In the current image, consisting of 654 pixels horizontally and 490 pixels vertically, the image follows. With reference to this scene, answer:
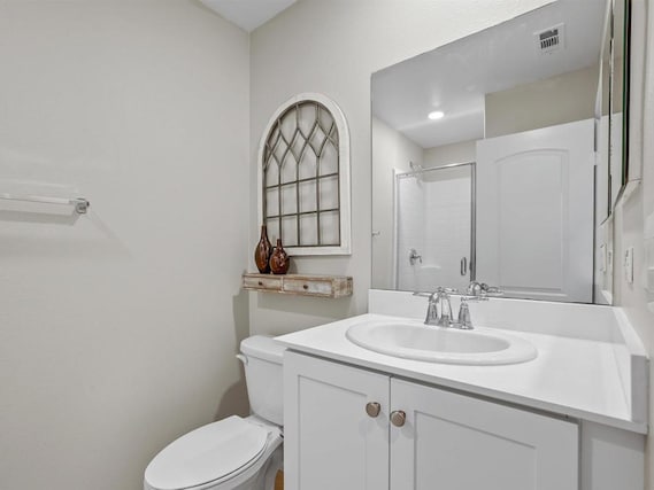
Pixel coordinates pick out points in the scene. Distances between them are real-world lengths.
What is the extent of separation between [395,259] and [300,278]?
1.42ft

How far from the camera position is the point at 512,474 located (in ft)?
2.18

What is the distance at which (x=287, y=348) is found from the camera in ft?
3.42

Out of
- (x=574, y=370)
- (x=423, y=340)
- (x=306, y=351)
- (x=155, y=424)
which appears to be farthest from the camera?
(x=155, y=424)

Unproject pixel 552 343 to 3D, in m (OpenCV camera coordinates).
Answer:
(0.64, 0.28, 0.99)

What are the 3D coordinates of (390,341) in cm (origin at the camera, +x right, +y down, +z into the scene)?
(22, 34, 120)

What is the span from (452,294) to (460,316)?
0.37 feet

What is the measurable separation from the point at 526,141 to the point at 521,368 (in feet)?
2.38

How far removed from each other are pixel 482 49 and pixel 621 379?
107cm

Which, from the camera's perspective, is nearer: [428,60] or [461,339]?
[461,339]

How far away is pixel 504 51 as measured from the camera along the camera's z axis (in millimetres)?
1175

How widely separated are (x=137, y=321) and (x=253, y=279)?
555 mm

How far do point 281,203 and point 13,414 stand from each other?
1.31 metres

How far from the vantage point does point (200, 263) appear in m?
1.65

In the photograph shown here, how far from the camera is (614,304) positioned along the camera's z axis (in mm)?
972

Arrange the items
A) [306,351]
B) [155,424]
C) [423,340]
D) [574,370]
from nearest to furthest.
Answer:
[574,370]
[306,351]
[423,340]
[155,424]

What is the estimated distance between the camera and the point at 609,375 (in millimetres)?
757

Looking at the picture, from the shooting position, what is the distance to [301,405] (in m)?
0.98

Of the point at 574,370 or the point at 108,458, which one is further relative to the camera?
the point at 108,458

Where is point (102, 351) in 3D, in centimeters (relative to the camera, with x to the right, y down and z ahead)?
(-88, 42, 130)

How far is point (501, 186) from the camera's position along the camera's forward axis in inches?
46.0

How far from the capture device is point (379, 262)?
145 cm

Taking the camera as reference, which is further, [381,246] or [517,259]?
[381,246]
